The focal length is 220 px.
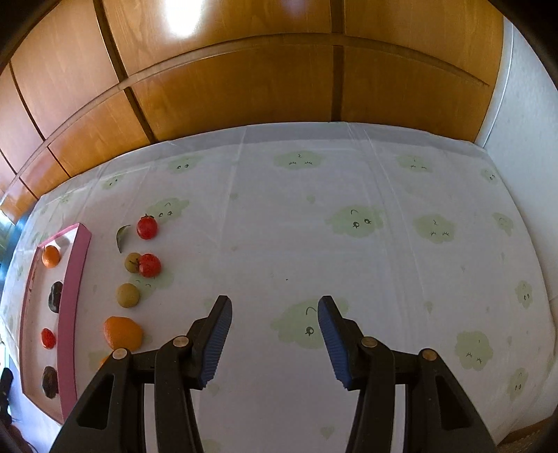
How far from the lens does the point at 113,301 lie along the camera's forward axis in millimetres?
197

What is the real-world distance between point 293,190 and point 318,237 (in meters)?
0.072

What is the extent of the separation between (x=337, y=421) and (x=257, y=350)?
0.095 meters

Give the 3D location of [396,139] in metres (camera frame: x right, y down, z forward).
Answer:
(0.213, -0.180, 0.298)

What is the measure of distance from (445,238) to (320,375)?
21.1 cm

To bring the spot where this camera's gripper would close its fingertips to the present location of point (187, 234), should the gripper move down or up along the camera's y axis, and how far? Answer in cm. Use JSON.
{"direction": "up", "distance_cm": 4.7}

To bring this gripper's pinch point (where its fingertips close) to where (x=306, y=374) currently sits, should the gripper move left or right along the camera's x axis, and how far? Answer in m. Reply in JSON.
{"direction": "right", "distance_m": 0.025}

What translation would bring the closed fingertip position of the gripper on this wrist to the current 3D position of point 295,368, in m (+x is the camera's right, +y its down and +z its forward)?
(0.016, 0.066, 0.025)

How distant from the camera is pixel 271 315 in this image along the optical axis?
180 mm

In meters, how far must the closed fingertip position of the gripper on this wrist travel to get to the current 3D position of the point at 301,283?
0.068

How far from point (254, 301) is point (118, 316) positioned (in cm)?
16.3

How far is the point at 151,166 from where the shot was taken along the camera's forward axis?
320 millimetres

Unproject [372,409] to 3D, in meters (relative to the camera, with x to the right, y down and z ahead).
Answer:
(0.028, 0.047, 0.043)

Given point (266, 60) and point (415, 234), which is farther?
point (266, 60)

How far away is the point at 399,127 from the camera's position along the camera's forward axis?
32.0cm

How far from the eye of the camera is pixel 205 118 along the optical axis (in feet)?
1.148

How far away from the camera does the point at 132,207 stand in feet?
0.892

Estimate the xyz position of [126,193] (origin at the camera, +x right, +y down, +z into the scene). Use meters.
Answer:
(-0.249, -0.083, 0.291)

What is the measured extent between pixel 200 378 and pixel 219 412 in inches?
4.90

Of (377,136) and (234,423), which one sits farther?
(377,136)

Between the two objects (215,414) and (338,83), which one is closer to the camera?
(215,414)

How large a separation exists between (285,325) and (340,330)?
0.099 meters

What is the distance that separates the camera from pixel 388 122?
33.5 centimetres

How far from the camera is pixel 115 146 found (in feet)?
1.223

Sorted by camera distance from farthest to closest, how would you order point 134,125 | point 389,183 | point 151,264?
point 134,125
point 389,183
point 151,264

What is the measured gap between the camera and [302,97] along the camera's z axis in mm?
316

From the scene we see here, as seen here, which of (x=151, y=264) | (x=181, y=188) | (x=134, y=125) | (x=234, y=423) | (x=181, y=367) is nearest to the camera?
(x=181, y=367)
